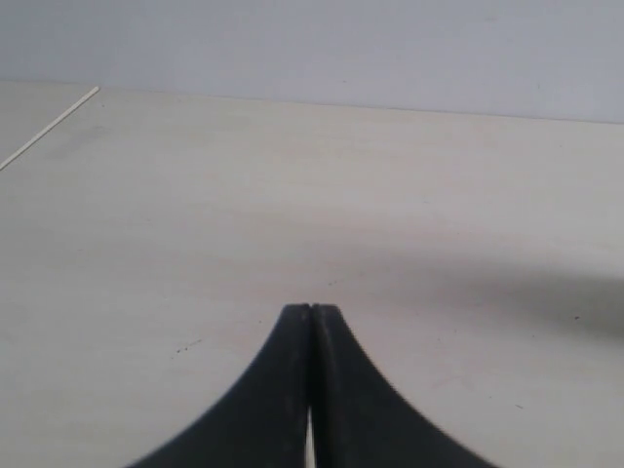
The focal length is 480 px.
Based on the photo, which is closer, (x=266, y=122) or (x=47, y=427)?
(x=47, y=427)

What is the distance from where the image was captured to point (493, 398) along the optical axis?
30.8 cm

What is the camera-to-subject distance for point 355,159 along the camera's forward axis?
1.804 ft

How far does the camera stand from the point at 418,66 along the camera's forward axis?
63.0 centimetres

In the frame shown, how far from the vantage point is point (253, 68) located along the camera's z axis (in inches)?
25.77

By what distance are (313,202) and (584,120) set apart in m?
0.415

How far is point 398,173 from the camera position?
528mm

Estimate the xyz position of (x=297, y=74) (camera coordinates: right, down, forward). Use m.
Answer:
(-0.016, -0.187, 0.652)

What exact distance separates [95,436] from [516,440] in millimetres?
246

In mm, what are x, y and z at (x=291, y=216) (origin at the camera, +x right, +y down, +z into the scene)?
(-18, 4, 457)

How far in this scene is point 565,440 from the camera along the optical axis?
287 mm

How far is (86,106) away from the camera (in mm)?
645

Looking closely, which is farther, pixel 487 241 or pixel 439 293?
pixel 487 241

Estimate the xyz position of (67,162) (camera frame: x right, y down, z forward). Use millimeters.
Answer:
(-263, -54, 527)

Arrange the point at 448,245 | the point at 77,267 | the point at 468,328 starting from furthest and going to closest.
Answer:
the point at 448,245 → the point at 77,267 → the point at 468,328

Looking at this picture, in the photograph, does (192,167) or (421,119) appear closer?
(192,167)

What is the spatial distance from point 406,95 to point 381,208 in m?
0.246

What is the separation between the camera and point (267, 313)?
359mm

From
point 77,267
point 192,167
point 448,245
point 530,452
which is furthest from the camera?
point 192,167

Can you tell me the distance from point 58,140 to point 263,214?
284 mm

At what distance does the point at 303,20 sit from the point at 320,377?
0.590 metres

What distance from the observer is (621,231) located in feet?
1.485

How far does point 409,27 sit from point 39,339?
0.520 m
